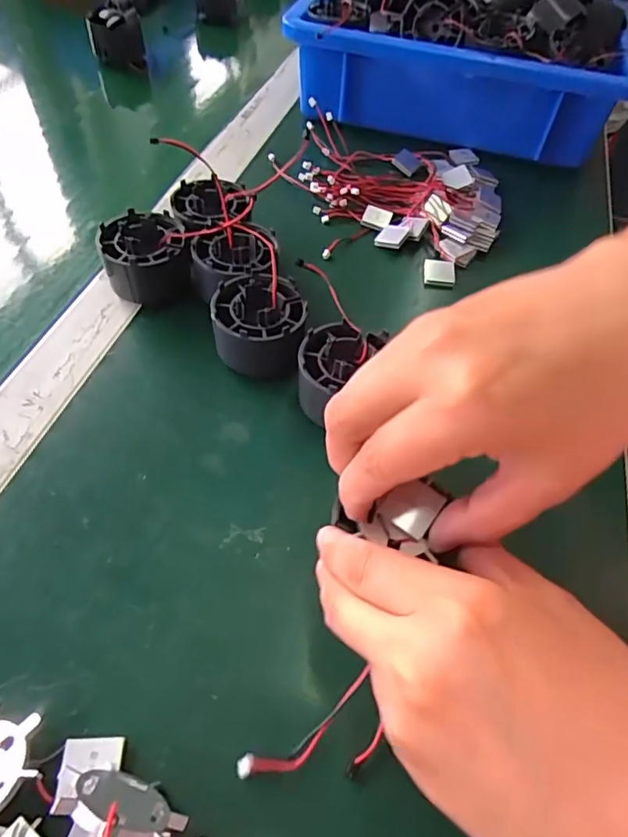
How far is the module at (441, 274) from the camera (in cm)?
36.7
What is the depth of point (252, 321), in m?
0.279
